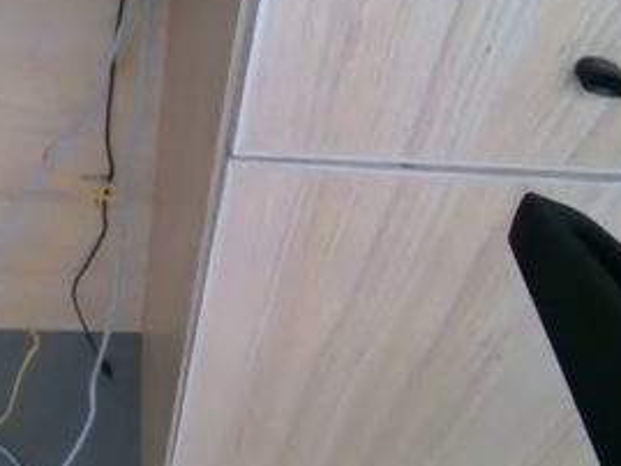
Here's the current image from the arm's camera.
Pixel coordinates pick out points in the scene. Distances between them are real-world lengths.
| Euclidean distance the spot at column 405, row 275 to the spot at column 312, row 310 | 2.4 inches |
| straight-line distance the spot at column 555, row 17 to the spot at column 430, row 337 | 9.5 inches |
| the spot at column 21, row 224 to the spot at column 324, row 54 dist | 32.8 inches |
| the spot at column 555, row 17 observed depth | 14.8 inches |
